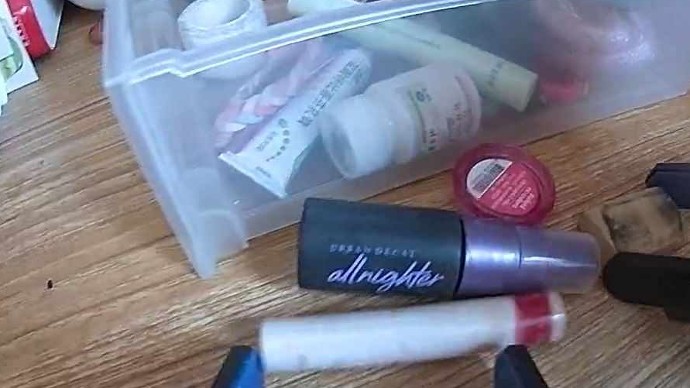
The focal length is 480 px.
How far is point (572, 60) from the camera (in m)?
0.15
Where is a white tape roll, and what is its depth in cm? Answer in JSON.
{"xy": [221, 15], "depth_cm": 18.4}
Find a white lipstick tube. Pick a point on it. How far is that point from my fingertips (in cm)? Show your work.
Where the fingertips would meet: at (378, 359), depth ≈ 13.1 cm
White lipstick tube: at (488, 323), depth ≈ 12.1 cm
Ahead = object depth - fingertip depth = 12.1 - 13.1 = -1.0 cm
Right of the fingertips ≈ 2.9 cm
Down from the fingertips ≈ -1.2 cm
Distance = √(ahead² + right² + down²) = √((-1.0)² + 2.9² + (-1.2)²) = 3.3 cm
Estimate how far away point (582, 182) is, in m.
0.17
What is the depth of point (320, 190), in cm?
14.6
